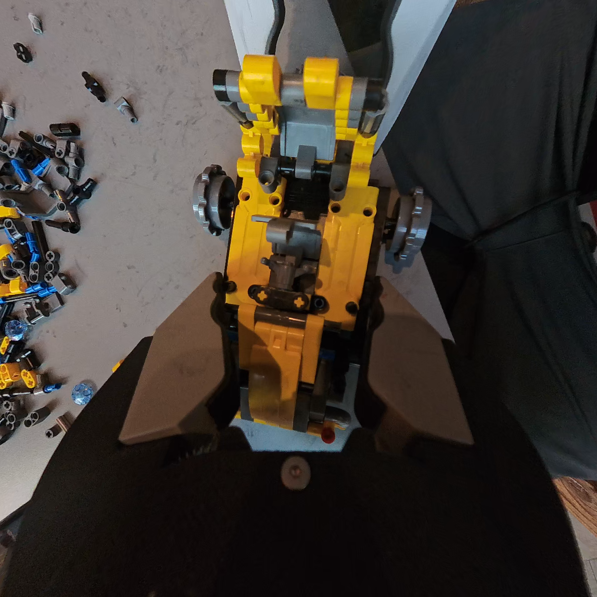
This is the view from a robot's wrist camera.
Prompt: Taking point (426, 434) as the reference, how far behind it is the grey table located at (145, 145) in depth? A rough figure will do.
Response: 5 inches

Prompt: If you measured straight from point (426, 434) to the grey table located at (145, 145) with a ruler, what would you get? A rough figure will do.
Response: 9 inches

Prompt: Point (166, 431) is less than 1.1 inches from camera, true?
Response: no

